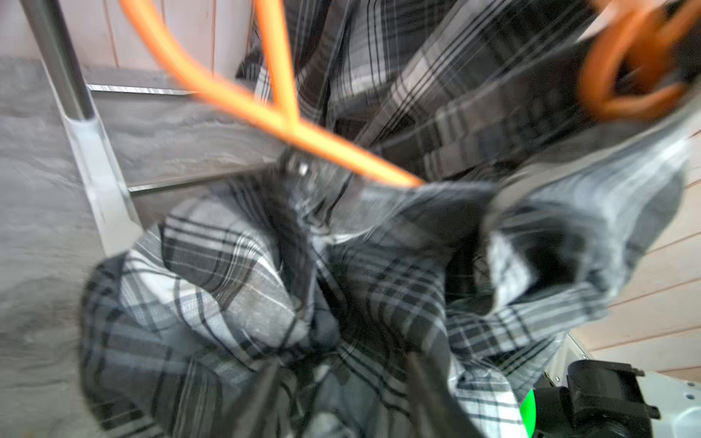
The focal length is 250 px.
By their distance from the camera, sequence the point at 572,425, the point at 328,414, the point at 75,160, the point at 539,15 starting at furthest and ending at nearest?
the point at 572,425 → the point at 75,160 → the point at 539,15 → the point at 328,414

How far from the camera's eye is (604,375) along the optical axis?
0.317 meters

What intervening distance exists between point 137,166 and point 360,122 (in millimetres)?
294

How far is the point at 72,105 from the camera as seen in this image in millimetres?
232

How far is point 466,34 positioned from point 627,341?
70.8cm

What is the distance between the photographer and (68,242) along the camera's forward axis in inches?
9.49

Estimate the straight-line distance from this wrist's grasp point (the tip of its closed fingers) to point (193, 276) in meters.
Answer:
0.075

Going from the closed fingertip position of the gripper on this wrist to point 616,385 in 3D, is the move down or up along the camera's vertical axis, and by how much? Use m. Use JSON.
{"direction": "down", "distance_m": 0.138}

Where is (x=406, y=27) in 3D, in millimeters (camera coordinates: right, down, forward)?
(68, -199, 264)

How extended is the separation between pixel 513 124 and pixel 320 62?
0.855ft

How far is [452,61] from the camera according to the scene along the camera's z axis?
215mm

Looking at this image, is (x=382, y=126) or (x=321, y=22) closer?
(x=382, y=126)

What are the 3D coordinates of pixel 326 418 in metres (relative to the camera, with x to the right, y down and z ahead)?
(-0.005, 0.046, 0.062)

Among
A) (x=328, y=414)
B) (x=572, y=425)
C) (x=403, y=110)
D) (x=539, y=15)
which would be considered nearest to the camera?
(x=328, y=414)

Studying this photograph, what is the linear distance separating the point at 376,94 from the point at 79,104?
0.992 ft

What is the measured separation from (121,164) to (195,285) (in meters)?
0.303

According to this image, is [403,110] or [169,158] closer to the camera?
[403,110]

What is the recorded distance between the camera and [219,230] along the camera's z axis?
11.9 centimetres

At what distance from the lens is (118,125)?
32.8cm

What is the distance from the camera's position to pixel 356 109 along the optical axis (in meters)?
0.326

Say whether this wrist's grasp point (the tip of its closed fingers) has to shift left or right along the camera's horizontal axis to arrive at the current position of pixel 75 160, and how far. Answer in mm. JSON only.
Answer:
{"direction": "left", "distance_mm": 309}

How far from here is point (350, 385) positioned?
73 millimetres

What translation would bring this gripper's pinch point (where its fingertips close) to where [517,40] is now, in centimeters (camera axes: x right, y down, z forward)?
(13.9, -18.9, 10.2)

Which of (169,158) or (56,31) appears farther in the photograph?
(169,158)

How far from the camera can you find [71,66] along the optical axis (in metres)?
0.212

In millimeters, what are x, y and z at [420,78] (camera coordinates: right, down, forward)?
(73, -131, 234)

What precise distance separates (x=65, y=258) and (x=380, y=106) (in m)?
0.346
